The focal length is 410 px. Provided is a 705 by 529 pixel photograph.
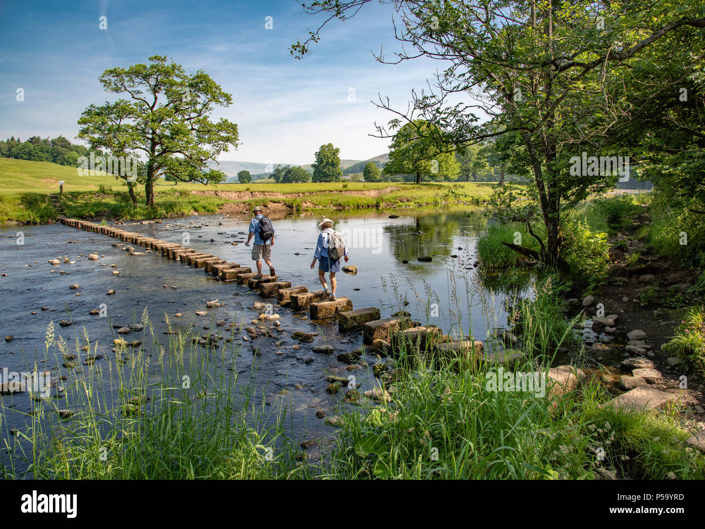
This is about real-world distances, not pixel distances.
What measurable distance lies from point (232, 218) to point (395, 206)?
2273 cm

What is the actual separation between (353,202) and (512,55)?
45.5m

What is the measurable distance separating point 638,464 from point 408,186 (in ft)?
216

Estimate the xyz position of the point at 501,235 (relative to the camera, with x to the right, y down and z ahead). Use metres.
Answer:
(6.23, -1.22, 17.03)

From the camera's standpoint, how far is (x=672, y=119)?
7.84 m

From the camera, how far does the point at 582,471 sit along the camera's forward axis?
12.0 ft

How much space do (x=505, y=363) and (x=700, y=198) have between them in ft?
19.7

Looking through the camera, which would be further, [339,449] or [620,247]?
[620,247]

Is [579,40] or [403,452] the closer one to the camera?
[403,452]

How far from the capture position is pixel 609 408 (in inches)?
189

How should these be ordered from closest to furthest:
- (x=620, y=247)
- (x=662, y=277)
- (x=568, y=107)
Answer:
(x=568, y=107) < (x=662, y=277) < (x=620, y=247)

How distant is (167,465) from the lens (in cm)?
382

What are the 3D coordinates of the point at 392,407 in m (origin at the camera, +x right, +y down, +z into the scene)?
(0.47, 1.69, 4.80)

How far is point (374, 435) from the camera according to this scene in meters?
4.18

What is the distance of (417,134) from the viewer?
9.45 metres

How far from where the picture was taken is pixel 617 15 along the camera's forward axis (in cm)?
700

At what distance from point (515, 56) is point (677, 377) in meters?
6.35

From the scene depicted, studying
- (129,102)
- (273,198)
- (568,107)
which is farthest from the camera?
(273,198)

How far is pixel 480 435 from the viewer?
12.5ft

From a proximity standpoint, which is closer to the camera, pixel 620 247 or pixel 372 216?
pixel 620 247

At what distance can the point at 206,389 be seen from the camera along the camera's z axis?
5.06 meters

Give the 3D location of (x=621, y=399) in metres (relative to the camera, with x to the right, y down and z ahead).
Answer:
(3.47, 1.74, 5.24)

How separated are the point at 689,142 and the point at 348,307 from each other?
8.23 meters
